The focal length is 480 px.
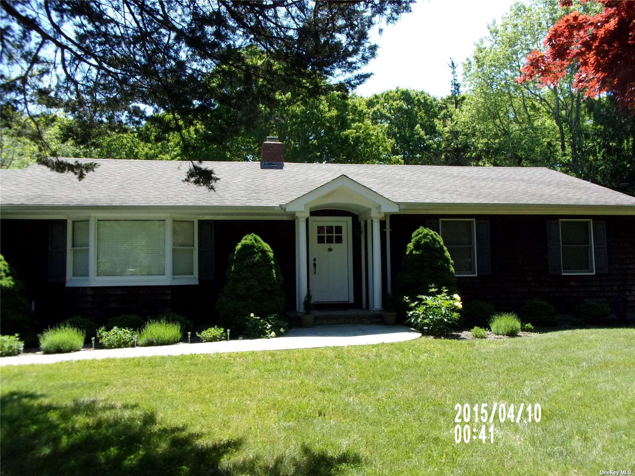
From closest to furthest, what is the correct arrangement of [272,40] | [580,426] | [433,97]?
[580,426] → [272,40] → [433,97]

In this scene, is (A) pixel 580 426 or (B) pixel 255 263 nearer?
(A) pixel 580 426

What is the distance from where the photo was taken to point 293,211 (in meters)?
9.70

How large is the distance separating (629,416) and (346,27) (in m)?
4.34

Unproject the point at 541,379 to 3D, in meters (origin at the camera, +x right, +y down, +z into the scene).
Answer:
(2.44, 1.55, 5.20)

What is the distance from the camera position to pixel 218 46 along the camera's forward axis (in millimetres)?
4594

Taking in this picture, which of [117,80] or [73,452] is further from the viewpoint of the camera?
[117,80]

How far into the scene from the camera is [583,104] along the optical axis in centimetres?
2312

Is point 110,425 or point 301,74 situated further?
point 301,74

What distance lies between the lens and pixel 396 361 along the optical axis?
6.17m

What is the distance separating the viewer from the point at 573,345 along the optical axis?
7355 mm

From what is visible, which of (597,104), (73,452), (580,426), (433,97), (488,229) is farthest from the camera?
(433,97)

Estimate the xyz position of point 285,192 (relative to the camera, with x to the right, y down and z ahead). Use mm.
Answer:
(-736, -1030, 10906)

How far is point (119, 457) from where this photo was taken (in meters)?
2.84

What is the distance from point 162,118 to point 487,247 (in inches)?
334

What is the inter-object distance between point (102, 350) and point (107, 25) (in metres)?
4.23

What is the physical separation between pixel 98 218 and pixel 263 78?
597 cm

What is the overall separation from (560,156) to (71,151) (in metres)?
25.9

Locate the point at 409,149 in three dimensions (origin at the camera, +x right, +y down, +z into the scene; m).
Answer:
(6.61, -6.41, 34.44)

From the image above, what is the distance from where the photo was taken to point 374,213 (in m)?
10.0

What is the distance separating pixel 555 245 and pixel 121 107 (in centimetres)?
1026

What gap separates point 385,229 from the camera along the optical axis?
429 inches

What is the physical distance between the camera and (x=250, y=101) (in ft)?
16.5
